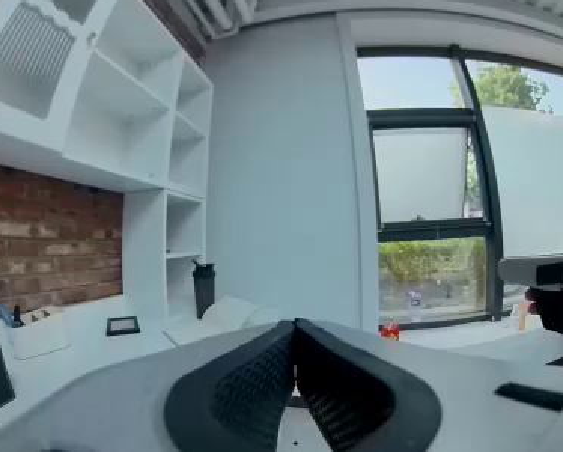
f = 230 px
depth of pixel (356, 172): 122 cm
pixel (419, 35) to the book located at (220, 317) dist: 231 cm
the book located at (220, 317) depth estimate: 76 cm
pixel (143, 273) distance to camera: 80 cm
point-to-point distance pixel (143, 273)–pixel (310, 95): 133 cm
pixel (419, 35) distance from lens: 129 cm
